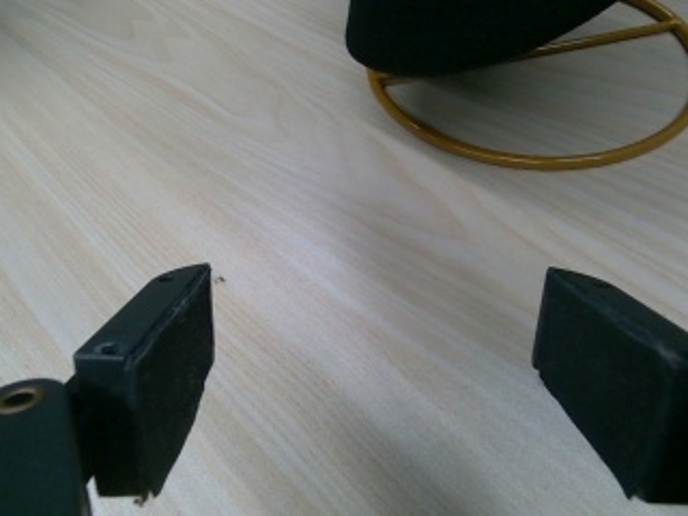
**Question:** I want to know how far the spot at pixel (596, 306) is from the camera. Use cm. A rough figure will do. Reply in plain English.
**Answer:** The spot at pixel (596, 306) sits about 8 centimeters away.

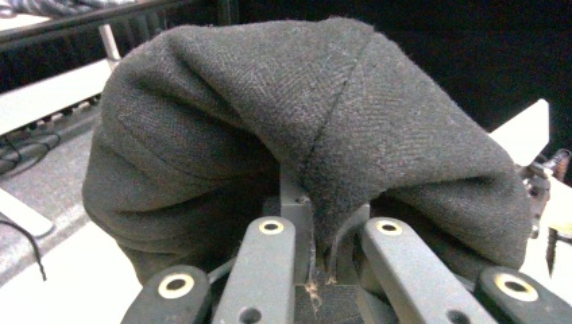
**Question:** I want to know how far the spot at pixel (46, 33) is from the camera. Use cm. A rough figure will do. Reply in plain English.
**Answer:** The spot at pixel (46, 33) sits about 82 centimeters away.

